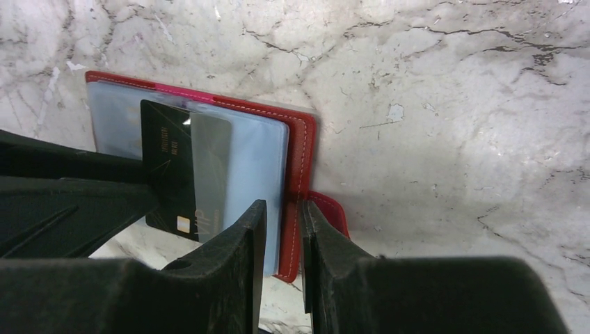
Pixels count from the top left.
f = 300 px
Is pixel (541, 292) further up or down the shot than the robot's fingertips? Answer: down
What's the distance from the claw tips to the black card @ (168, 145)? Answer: 74 mm
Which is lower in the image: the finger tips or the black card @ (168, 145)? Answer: the finger tips
